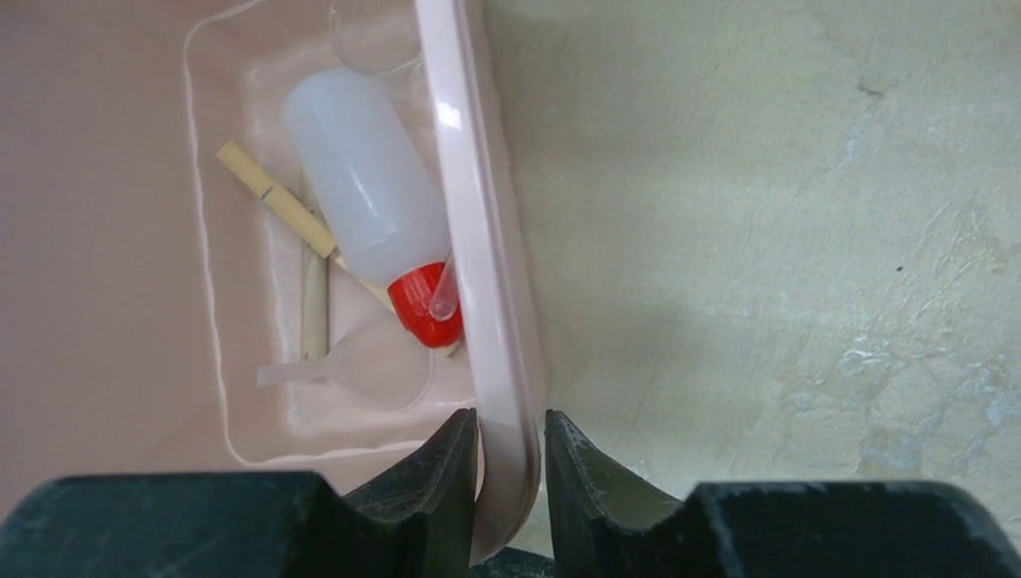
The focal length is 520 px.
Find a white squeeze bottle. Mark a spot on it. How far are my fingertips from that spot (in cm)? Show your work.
Where the fingertips would meet: at (511, 424), depth ≈ 14.6 cm
White squeeze bottle: at (377, 193), depth ≈ 25.5 cm
Forward = object depth − fingertip depth = 25.5 − 14.6 = 10.9 cm
Right of the fingertips ≈ -6.7 cm
Down from the fingertips ≈ -8.6 cm
Distance = √(forward² + right² + down²) = √(10.9² + (-6.7)² + (-8.6)²) = 15.4 cm
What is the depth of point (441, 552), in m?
0.081
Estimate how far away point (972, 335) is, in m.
0.231
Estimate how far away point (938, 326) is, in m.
0.234
